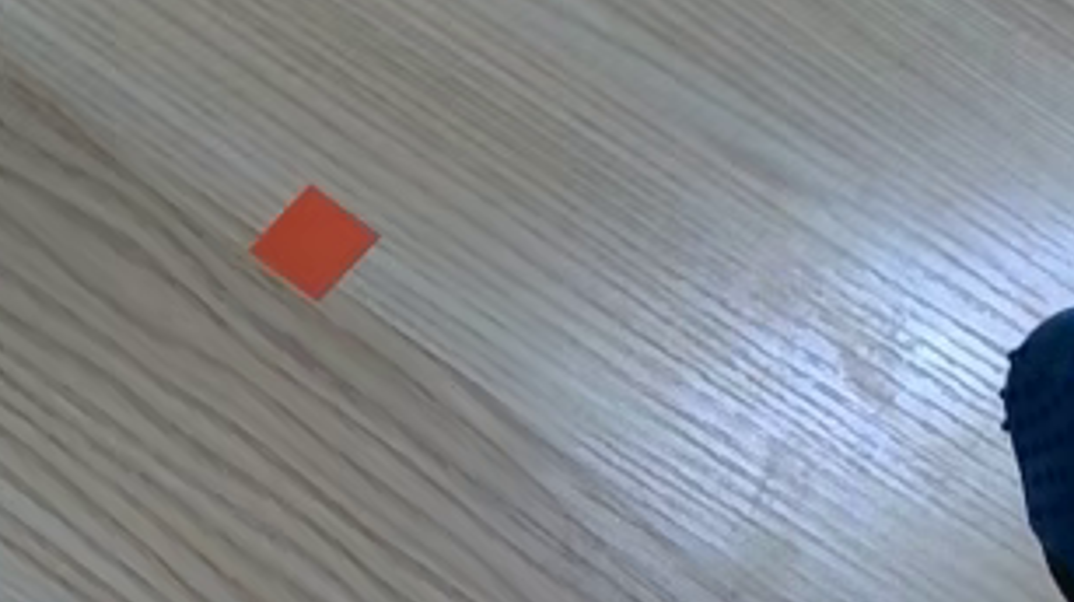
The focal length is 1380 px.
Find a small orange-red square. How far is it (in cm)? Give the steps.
Location: (320, 239)
Edge pixels: (281, 276), (345, 212)
Apparent size = sqrt((345 - 281)**2 + (276 - 212)**2) = 91 px
Real size ~ 2.0 cm
Distance from the camera = focal length * real size / apparent size = 1380 * 2.0 / 91 = 30.3 cm
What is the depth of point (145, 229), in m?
0.292
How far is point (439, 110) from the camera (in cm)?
31.2
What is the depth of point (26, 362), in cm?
27.8
